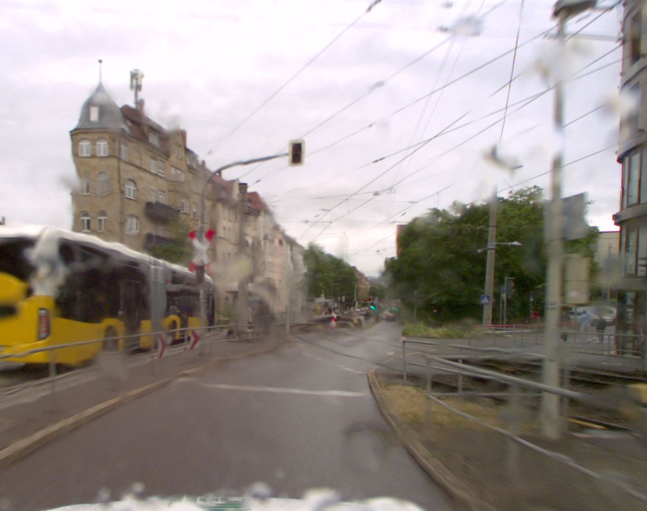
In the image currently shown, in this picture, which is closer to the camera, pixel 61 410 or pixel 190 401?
pixel 61 410

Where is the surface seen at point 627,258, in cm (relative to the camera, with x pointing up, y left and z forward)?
(-32, -1229, 2518)

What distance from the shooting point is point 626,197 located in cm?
2575

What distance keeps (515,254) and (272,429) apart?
1961 inches

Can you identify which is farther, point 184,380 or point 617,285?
point 617,285

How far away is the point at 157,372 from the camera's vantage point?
10.8m

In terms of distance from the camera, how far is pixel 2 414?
18.5ft

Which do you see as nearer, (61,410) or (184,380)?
(61,410)

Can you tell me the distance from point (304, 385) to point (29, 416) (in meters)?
5.79

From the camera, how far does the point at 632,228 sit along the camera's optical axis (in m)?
25.0

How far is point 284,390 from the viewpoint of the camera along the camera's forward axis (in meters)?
9.67

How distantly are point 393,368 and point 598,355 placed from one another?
34.2ft

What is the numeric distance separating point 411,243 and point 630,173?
54444mm

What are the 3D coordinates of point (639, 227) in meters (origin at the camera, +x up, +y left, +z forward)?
(0.90, -12.06, 24.01)

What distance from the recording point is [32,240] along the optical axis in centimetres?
936

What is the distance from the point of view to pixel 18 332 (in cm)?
911

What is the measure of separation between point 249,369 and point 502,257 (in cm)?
4386

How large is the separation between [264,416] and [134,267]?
28.1ft

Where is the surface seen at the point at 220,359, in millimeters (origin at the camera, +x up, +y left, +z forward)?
(-2991, 3076, 14096)

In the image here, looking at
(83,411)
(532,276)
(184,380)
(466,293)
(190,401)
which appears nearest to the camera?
(83,411)

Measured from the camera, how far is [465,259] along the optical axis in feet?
168

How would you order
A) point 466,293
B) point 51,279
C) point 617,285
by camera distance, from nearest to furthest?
point 51,279, point 617,285, point 466,293

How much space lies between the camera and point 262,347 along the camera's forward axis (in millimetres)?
19581
